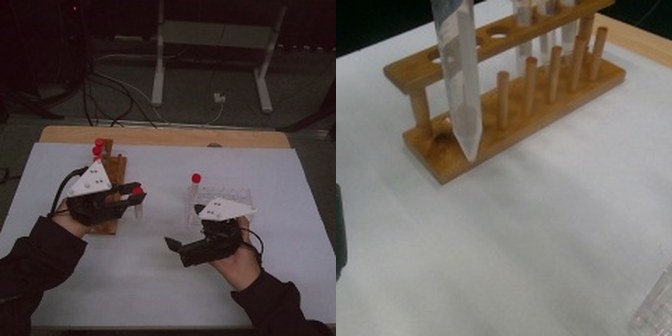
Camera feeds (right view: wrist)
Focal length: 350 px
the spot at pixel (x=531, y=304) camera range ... 23cm
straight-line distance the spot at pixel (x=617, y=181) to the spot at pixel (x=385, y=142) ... 22cm
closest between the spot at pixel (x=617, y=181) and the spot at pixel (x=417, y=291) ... The spot at pixel (x=417, y=291)
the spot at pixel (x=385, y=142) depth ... 34cm
